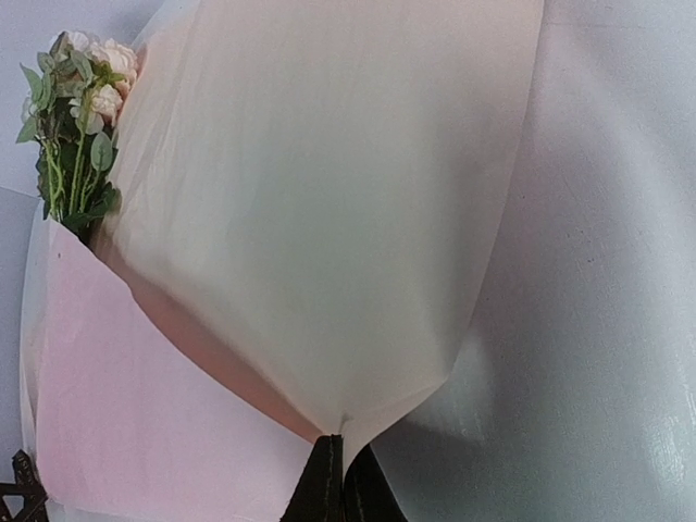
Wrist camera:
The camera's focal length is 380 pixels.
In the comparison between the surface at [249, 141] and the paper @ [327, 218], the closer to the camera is the paper @ [327, 218].
